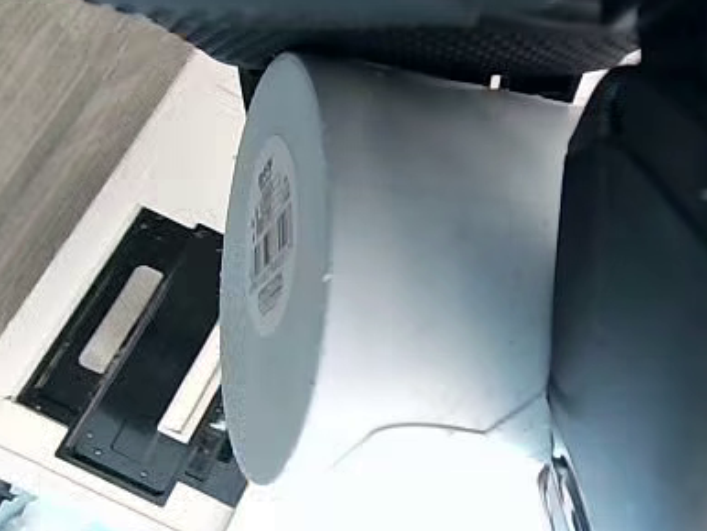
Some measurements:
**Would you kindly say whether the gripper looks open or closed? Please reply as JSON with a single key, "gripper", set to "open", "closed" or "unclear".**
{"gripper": "unclear"}

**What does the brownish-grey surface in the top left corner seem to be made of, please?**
It seems to be made of wood, or of something with a wood-grain finish.

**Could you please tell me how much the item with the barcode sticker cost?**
I'm sorry, but its cost can't be told from this photo.

**Need depth of the spot @ 392,264 from the camera. A rough figure will do.**
Approx. 65 mm

**What depth would a depth sensor at the camera report for point 301,255? A rough figure will do.**
Approx. 71 mm

**How far does the camera sit from point 592,328? A rough figure will do.**
Approx. 58 mm

